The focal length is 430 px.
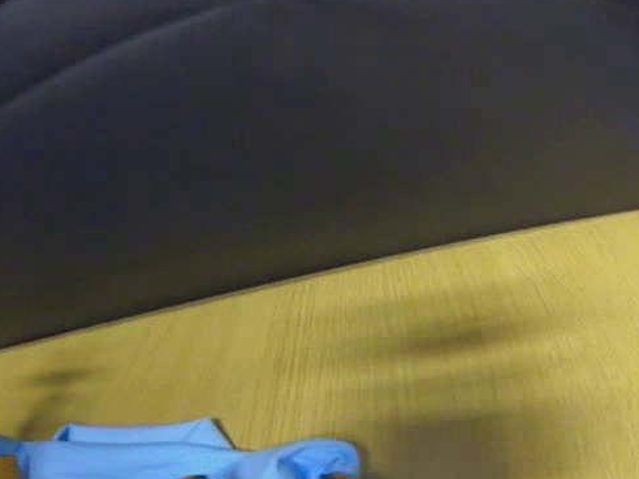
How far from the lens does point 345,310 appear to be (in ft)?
0.987

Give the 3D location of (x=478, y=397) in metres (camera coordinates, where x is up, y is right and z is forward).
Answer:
(-0.090, 0.089, 0.197)

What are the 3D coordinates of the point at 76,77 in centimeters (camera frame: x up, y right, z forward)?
(12.1, -13.9, 20.6)

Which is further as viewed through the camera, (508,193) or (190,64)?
(508,193)

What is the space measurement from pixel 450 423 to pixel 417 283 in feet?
0.432

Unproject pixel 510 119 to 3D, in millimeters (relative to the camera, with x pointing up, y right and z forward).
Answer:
(96, 129, 250)

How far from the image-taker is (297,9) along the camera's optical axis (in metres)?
0.198

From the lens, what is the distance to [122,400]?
29.2 cm

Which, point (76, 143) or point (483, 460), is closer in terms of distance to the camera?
point (483, 460)

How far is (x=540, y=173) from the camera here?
11.02 inches

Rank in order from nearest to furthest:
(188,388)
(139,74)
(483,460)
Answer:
(483,460), (139,74), (188,388)

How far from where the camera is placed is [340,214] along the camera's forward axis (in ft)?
1.024

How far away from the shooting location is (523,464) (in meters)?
0.152

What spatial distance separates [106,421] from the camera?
27.5 cm

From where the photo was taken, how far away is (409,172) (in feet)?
0.933

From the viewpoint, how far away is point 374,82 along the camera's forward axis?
23.5 centimetres

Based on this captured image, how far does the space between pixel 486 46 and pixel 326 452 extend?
27.1cm

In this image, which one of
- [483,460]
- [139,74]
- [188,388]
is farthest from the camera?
[188,388]

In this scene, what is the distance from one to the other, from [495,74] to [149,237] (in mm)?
290

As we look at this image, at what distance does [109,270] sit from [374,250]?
0.773 ft

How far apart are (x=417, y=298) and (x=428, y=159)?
10.9 centimetres

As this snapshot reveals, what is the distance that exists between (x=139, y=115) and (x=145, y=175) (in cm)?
5.3

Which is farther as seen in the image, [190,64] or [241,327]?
[241,327]
